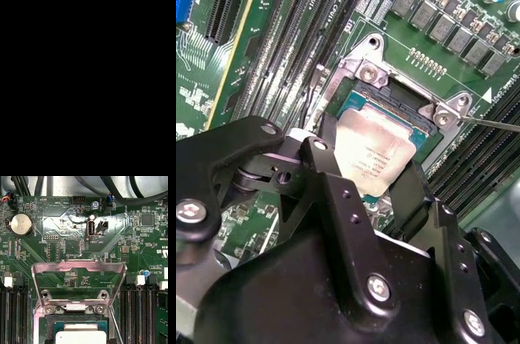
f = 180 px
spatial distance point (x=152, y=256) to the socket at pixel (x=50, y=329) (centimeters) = 12.0
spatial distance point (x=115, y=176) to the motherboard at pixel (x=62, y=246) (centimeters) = 9.8
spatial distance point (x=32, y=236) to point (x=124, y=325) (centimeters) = 12.2
